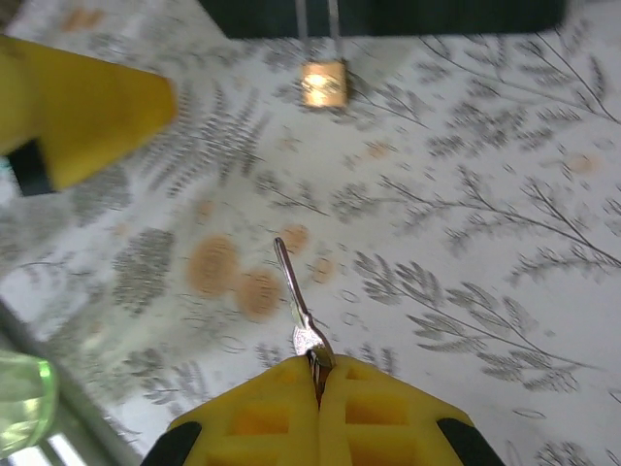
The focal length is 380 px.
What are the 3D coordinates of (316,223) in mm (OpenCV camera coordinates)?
(2, -5, 216)

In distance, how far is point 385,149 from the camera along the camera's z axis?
0.21 meters

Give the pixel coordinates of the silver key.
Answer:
[296,296]

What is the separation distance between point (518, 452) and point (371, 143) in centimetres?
16.3

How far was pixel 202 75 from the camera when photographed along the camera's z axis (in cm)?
30.1

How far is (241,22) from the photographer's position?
0.28 m

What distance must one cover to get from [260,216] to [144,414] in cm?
13.6

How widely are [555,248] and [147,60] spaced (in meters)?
0.35

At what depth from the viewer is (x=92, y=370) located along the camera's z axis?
24.9cm

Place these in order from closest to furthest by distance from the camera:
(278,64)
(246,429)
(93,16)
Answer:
(246,429)
(278,64)
(93,16)

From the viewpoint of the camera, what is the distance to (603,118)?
0.17 meters

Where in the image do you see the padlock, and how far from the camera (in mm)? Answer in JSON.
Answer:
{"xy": [322, 84], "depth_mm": 224}

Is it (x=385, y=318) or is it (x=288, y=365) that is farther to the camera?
(x=385, y=318)

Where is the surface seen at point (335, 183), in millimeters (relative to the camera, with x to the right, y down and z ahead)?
(13, -28, 220)

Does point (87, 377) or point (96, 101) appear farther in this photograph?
point (87, 377)

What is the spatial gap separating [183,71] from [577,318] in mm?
318

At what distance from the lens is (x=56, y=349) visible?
0.27 metres

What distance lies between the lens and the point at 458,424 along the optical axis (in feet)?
0.20

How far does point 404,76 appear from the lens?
224 mm
